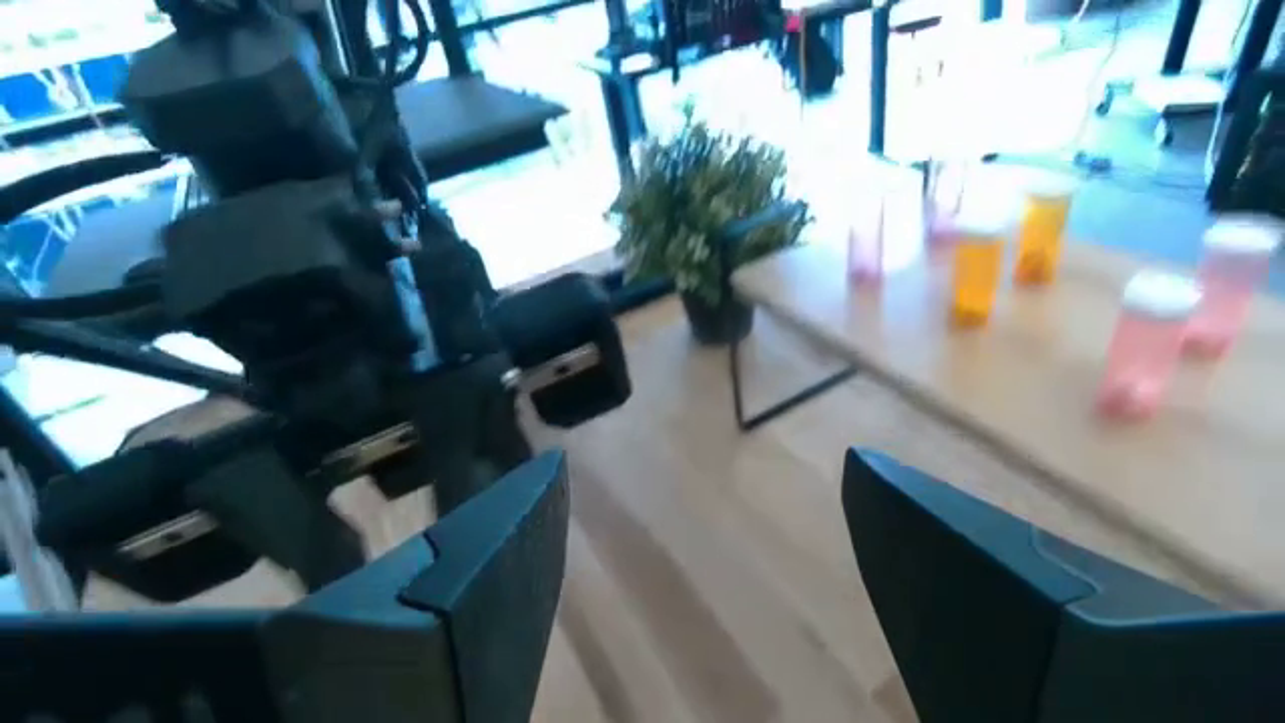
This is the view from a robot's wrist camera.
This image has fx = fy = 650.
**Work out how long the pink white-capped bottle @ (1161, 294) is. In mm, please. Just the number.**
67

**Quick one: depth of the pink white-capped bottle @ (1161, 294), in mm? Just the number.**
270

